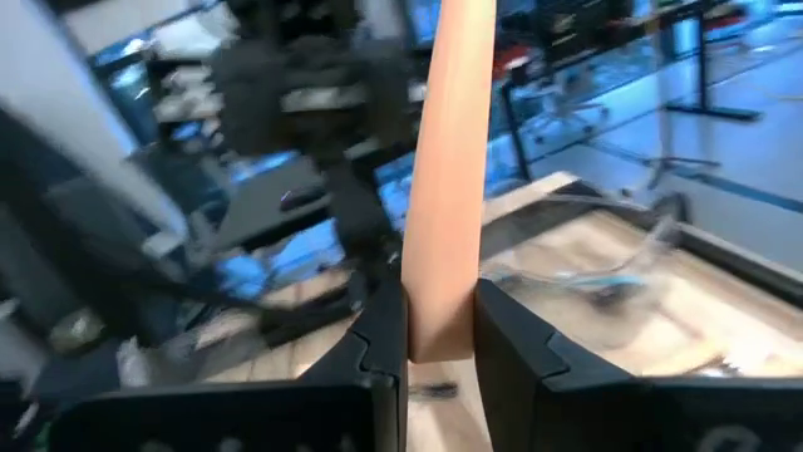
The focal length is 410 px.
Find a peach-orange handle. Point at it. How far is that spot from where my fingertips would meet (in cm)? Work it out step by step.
Where the fingertips would meet: at (448, 294), depth ~ 10.9 cm
Peach-orange handle: at (448, 177), depth ~ 10.0 cm
Forward = object depth - fingertip depth = 10.0 - 10.9 = -0.9 cm
Right of the fingertips ~ -0.1 cm
Down from the fingertips ~ -3.0 cm
Total distance = sqrt(forward**2 + right**2 + down**2) = sqrt((-0.9)**2 + (-0.1)**2 + (-3.0)**2) = 3.1 cm
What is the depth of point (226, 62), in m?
0.215
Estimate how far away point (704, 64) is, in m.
2.849
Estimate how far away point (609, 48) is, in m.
2.114
